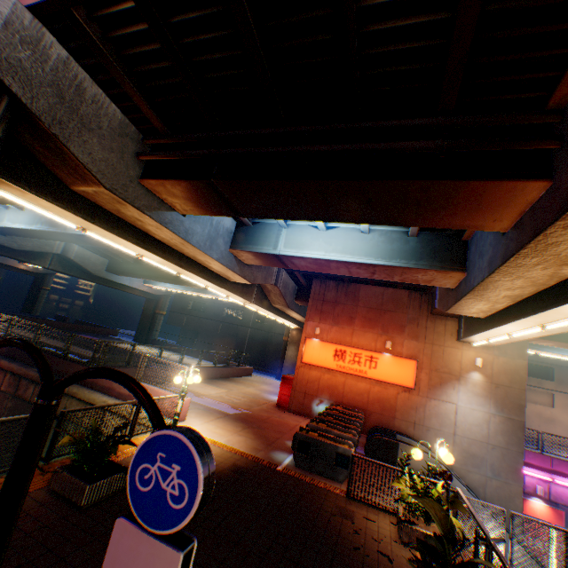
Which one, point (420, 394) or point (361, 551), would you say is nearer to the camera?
point (361, 551)

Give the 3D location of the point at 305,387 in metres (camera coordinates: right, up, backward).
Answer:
(1.38, -6.56, -18.02)

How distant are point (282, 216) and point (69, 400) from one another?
43.3 ft

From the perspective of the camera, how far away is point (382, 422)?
16203mm

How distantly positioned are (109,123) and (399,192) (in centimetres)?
742

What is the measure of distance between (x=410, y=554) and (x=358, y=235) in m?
9.56

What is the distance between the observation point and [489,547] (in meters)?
5.23

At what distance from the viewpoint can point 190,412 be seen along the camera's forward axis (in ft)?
43.3

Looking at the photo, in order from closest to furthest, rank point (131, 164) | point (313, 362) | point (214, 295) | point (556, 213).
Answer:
point (556, 213) → point (131, 164) → point (313, 362) → point (214, 295)

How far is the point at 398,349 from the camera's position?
16.9 meters

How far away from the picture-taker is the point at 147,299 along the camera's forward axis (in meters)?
40.9

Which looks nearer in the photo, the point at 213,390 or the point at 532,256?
the point at 532,256

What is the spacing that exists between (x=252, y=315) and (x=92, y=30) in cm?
4300

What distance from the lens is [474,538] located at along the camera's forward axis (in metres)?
5.42

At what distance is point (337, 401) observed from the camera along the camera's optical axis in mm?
17219

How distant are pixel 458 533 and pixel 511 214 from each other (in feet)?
24.8

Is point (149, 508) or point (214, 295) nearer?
point (149, 508)

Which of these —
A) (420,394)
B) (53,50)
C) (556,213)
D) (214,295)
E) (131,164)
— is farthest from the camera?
(214,295)

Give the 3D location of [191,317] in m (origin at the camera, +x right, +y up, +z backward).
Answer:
(-16.71, -5.99, -51.16)

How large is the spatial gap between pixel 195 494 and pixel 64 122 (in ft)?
26.4

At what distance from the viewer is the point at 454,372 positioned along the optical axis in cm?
1577

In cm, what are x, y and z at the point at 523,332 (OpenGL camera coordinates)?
(842, -170, -1000)

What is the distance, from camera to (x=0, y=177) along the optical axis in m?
6.55
